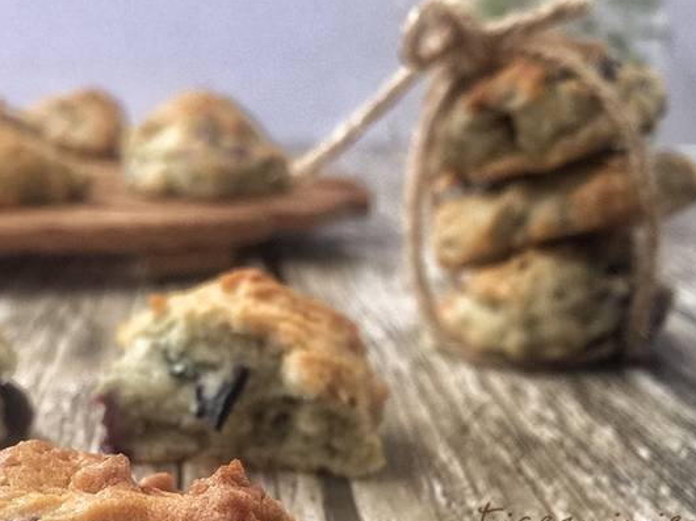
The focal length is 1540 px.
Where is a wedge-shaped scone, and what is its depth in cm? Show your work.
Location: (244, 379)
Edge pixels: (113, 366), (384, 398)
Apparent size = √((384 - 113)² + (398 - 366)²) = 273 px
Physical size ≈ 4.8 cm
Depth = focal length × physical size / apparent size = 1540 × 4.8 / 273 = 27.1 cm
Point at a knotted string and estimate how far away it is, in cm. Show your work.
Location: (452, 71)
Edge pixels: (410, 13), (644, 354)
Apparent size = √((644 - 410)² + (354 - 13)²) = 414 px
Physical size ≈ 8.6 cm
Depth = focal length × physical size / apparent size = 1540 × 8.6 / 414 = 32.0 cm
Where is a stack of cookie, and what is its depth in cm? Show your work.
Location: (546, 210)
Edge pixels: (525, 362), (570, 42)
Apparent size = √((570 - 525)² + (362 - 42)²) = 323 px
Physical size ≈ 6.7 cm
Depth = focal length × physical size / apparent size = 1540 × 6.7 / 323 = 31.9 cm
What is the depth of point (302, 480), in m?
0.270
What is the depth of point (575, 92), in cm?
31.1
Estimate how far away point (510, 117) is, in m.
0.319
